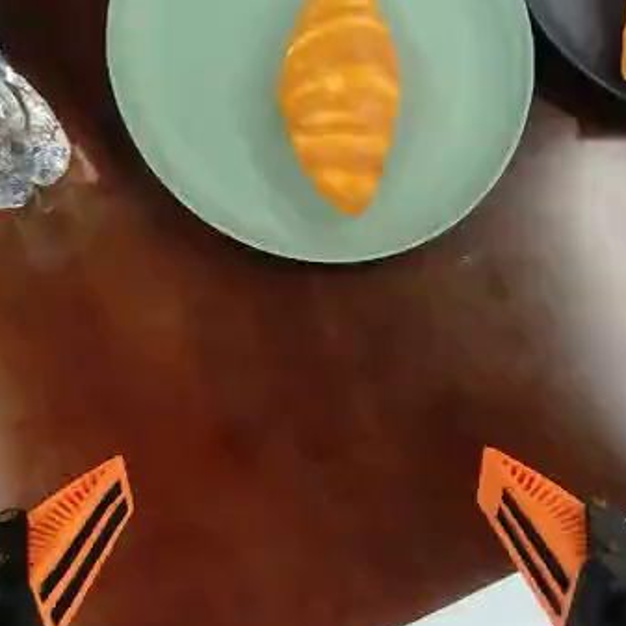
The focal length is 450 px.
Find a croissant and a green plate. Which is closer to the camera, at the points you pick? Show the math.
Croissant: at (339, 84), depth ≈ 23.3 cm
Green plate: at (199, 69), depth ≈ 26.5 cm
Compare the depths: 23.3 < 26.5
Closer to the camera: croissant
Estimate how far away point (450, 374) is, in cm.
28.8
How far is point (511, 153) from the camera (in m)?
0.271
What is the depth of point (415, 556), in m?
0.287
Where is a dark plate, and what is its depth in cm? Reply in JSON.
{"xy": [569, 2], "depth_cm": 28.9}
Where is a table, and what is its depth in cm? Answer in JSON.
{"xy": [255, 355], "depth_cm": 27.7}
